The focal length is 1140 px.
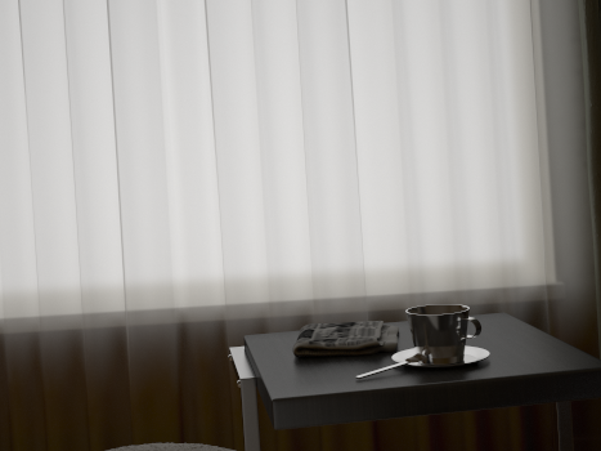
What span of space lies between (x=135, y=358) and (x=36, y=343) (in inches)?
9.9

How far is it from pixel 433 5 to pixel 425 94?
21cm

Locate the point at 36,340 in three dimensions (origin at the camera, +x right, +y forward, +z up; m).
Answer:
(-0.63, 2.74, -0.27)

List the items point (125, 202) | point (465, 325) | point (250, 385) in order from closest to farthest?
point (465, 325)
point (250, 385)
point (125, 202)

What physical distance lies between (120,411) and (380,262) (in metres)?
0.72

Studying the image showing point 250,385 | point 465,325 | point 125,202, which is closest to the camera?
point 465,325

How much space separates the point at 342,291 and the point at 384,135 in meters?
0.38

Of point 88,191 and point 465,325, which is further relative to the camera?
point 88,191

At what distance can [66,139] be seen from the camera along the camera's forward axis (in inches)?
106

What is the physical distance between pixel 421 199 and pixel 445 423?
0.54 meters

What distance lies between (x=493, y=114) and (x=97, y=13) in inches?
38.0

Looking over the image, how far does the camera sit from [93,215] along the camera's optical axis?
2690mm

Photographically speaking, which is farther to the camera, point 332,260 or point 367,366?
point 332,260

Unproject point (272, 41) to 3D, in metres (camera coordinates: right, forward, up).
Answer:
(-0.07, 2.66, 0.43)

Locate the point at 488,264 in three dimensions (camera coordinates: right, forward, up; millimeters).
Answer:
(445, 2702, -92)

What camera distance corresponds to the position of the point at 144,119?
2.66 m

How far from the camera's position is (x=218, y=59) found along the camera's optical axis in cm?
264

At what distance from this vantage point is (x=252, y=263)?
271cm

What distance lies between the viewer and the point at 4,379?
277 cm

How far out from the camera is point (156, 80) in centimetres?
266

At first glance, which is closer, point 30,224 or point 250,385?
point 250,385

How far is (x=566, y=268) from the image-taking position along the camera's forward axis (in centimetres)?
267

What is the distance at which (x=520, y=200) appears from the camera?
2686 mm
